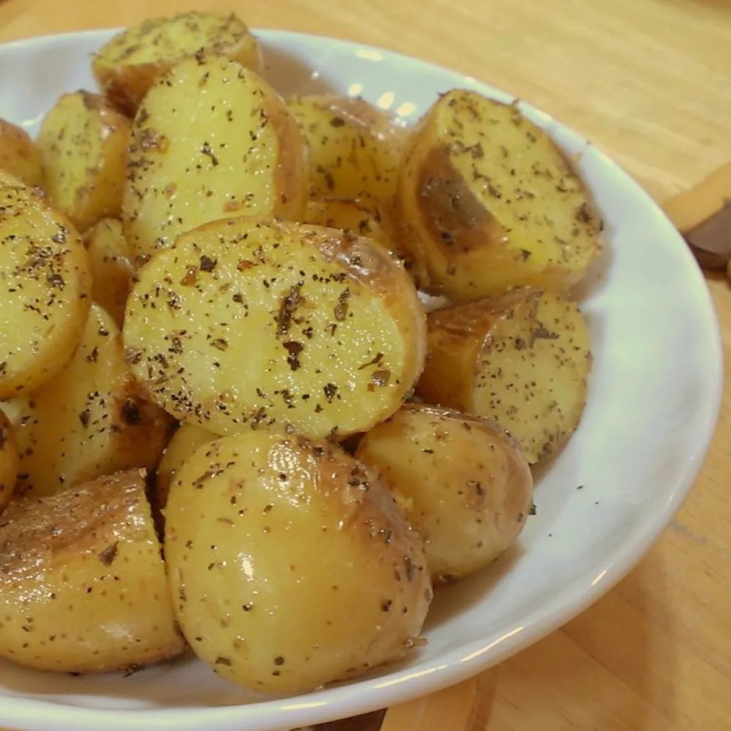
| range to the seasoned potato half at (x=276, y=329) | 21.6cm |
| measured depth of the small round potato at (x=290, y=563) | 19.3cm |
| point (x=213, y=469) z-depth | 20.4cm |
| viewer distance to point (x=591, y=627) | 24.5cm |
